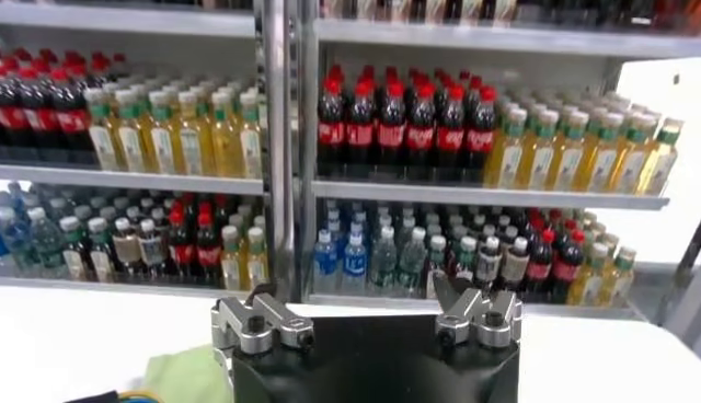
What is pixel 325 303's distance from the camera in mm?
980

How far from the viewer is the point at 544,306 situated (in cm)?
98.0

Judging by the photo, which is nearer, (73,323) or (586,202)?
(73,323)

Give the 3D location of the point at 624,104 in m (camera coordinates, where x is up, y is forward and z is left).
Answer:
(0.265, 0.943, -0.707)

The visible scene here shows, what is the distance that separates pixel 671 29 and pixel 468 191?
1.820ft

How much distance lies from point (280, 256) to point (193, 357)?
0.512m

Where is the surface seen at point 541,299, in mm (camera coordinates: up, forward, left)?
(-255, 984, -508)

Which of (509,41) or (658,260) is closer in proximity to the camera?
(509,41)

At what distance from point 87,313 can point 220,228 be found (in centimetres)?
63.2

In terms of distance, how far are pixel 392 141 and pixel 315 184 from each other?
0.687ft

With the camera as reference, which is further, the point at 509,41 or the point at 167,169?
the point at 167,169

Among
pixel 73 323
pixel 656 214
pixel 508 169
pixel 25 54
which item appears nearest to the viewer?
pixel 73 323

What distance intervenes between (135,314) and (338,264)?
2.143 ft

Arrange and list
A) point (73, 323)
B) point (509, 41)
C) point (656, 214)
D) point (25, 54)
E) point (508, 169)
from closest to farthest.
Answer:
point (73, 323)
point (509, 41)
point (508, 169)
point (25, 54)
point (656, 214)

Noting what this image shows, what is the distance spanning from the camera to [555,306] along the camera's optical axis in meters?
0.985

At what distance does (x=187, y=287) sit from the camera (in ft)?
3.293

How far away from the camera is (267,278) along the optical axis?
0.990 meters

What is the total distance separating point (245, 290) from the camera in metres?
1.011

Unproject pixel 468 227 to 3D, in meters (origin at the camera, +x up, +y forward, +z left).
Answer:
(-0.061, 1.046, -0.326)

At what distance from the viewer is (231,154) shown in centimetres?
88.2

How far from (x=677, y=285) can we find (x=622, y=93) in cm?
60.6

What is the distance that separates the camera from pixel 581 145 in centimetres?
84.8

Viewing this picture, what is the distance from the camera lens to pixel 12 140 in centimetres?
87.2
